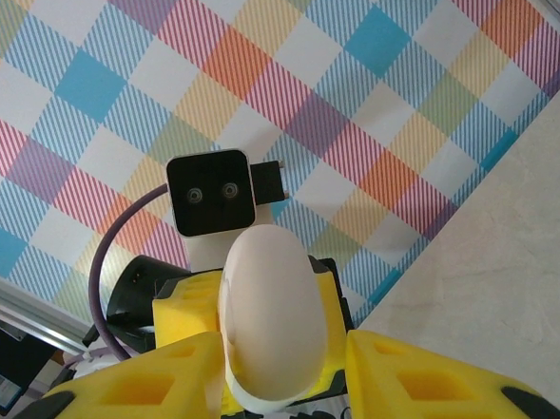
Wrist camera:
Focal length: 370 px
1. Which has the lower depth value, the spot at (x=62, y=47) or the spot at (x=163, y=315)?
The spot at (x=163, y=315)
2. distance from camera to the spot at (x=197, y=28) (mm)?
Around 609 mm
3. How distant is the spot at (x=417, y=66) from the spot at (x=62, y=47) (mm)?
Around 602 mm
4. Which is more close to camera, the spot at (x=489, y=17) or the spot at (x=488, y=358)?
The spot at (x=488, y=358)
